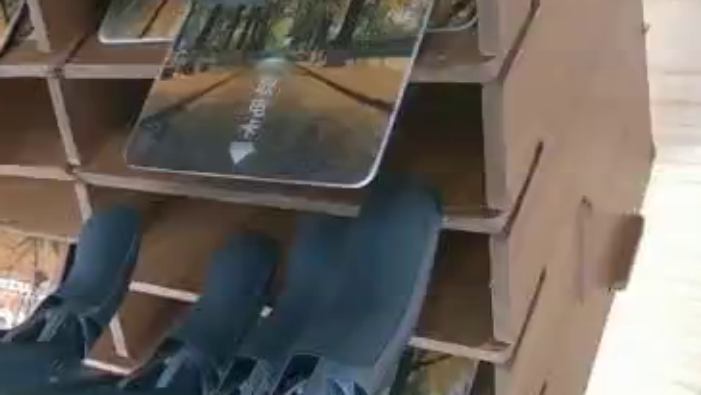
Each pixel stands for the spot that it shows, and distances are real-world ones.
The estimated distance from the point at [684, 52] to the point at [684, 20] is 10 millimetres.
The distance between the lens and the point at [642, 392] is 336 millimetres.
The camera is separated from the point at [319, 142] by 138 millimetres.
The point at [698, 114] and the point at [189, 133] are 145 millimetres apart.
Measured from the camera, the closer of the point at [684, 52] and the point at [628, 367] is the point at [684, 52].
